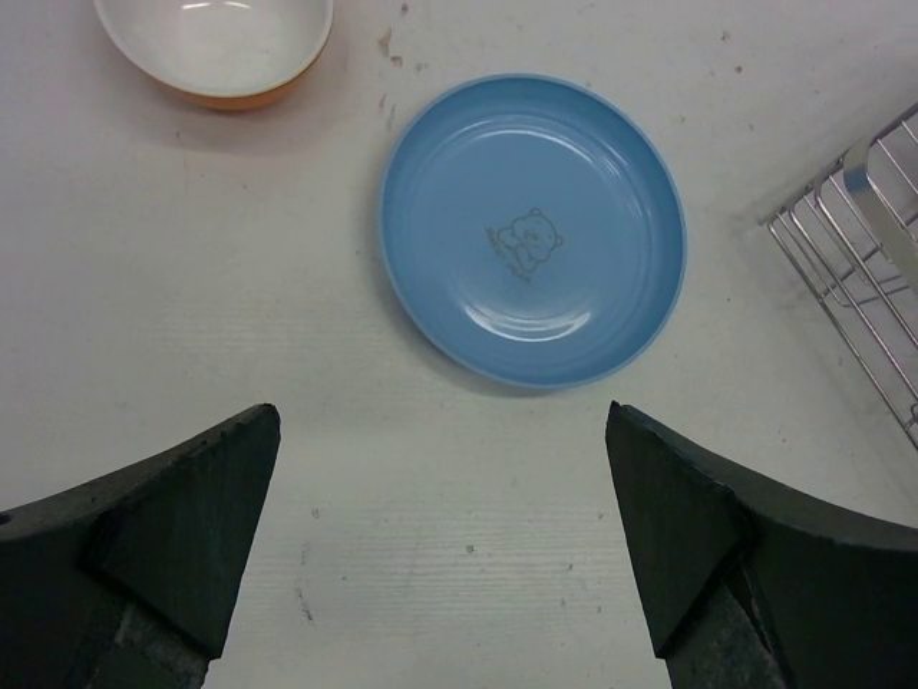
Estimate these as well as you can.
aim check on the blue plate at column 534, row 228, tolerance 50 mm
No
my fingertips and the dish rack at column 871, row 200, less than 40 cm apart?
Yes
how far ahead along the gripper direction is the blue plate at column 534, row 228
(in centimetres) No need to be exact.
About 22 cm
